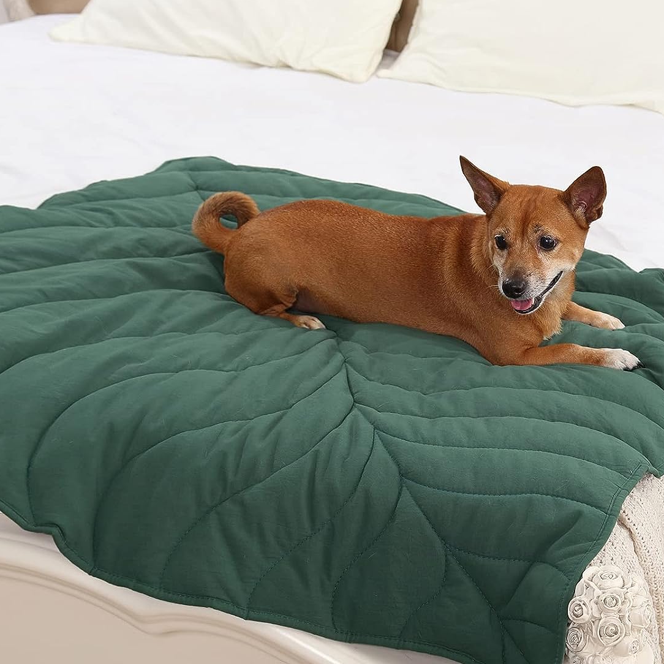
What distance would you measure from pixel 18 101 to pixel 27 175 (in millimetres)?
455

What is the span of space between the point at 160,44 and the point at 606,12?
1096mm

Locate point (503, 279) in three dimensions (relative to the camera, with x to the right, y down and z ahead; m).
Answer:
(0.20, -0.06, 1.22)

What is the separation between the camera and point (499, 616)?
954 mm

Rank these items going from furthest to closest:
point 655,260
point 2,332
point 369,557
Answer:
point 655,260
point 2,332
point 369,557

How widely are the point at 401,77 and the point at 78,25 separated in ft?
2.95

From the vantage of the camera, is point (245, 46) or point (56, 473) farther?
point (245, 46)

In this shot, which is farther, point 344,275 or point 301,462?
point 344,275

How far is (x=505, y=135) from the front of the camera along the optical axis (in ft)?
6.87

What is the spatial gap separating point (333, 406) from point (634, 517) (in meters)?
0.33

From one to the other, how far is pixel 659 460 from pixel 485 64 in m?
1.50

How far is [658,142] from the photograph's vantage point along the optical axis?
209 centimetres

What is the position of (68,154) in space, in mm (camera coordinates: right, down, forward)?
(-506, -340, 1962)

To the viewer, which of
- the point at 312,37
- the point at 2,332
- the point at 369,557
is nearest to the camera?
the point at 369,557

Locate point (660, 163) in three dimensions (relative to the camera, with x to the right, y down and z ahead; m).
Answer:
(0.63, -0.32, 1.98)

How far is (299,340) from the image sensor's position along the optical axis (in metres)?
1.27

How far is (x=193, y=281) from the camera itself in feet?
4.76

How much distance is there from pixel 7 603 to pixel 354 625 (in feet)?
1.35

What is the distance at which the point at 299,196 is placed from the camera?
66.4 inches

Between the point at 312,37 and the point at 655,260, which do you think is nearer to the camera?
the point at 655,260

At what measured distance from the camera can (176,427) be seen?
107cm

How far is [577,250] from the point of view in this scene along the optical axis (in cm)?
127

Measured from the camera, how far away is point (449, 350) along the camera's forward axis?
51.3 inches
